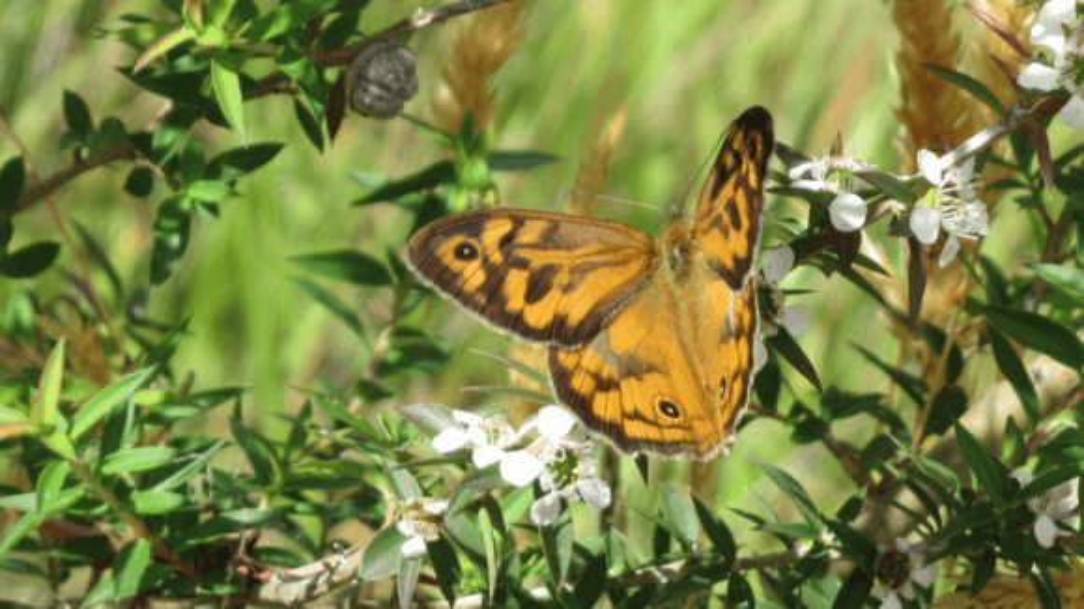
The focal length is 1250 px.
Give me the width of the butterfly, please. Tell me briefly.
Something like 0.05 metres.
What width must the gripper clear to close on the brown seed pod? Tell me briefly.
Probably around 0.01 metres.
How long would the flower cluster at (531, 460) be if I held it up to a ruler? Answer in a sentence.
It comes to about 0.02 metres.
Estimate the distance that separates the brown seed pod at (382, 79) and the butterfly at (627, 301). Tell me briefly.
Roughly 0.05 metres in a straight line.
